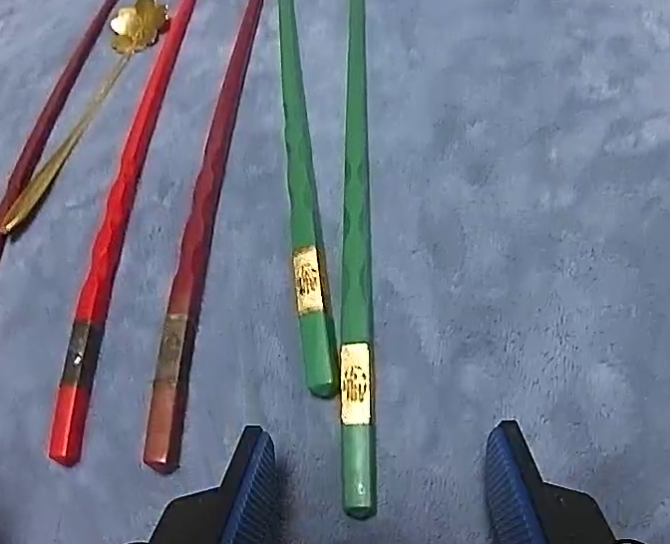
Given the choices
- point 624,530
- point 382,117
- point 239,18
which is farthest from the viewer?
point 239,18

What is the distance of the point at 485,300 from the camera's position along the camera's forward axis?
152 millimetres

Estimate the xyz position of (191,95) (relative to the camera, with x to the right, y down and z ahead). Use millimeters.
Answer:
(-53, -64, 215)

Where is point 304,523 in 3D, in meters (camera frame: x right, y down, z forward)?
(-0.007, 0.056, 0.129)

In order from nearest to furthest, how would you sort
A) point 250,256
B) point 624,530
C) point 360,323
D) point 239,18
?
1. point 624,530
2. point 360,323
3. point 250,256
4. point 239,18

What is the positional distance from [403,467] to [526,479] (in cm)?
3.9

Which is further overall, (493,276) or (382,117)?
(382,117)

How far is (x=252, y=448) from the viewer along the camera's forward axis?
11.3 centimetres

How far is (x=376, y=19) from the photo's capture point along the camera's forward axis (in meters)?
0.22

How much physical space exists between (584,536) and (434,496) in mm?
50

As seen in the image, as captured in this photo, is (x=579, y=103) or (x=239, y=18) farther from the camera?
(x=239, y=18)

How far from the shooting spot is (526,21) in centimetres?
21.2

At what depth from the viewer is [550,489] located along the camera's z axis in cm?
9.5

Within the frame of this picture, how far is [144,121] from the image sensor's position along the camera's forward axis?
0.21 metres

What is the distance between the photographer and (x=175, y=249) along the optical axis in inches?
6.97

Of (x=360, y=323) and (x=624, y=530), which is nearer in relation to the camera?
(x=624, y=530)

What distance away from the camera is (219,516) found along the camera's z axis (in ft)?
0.30

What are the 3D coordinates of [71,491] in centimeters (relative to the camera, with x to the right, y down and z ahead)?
(-6.9, 5.6, 14.2)

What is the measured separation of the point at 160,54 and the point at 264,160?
0.08 m

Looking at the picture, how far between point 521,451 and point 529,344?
41 mm

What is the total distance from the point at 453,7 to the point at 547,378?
153 millimetres

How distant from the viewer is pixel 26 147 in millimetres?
213

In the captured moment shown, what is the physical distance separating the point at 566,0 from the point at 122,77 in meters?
0.18
